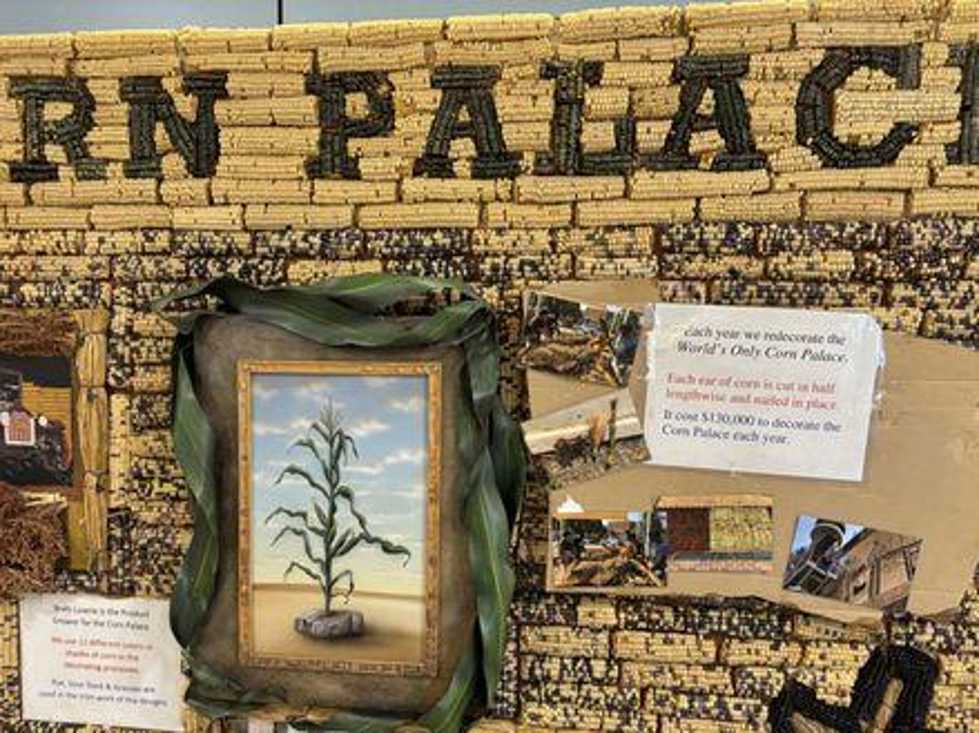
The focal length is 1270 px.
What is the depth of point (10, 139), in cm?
193.0
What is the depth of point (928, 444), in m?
1.770
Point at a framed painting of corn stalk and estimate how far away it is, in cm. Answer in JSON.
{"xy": [344, 502], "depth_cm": 186.8}
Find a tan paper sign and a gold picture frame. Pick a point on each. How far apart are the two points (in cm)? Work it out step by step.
Tan paper sign: at (890, 497), depth ≈ 178.1 cm
Gold picture frame: at (429, 515), depth ≈ 184.6 cm
Difference in the image plane ≈ 64.6 cm
Depth difference = 184.6 − 178.1 = 6.5 cm
Distance = √(difference in the image plane² + depth difference²) = √(64.6² + 6.5²) = 64.9 cm
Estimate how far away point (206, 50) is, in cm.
186.9
